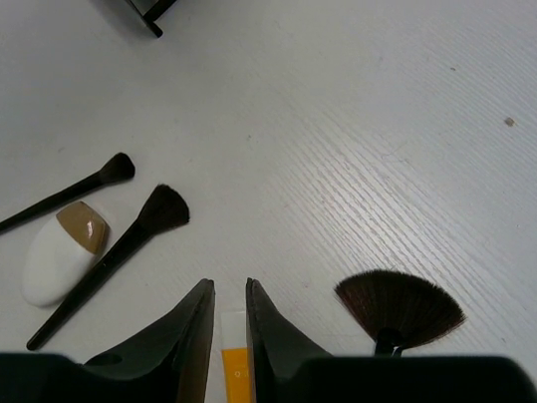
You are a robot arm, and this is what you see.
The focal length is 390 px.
> How wide is the fan brush at 403,311, for grasping purposes?
5.4 centimetres
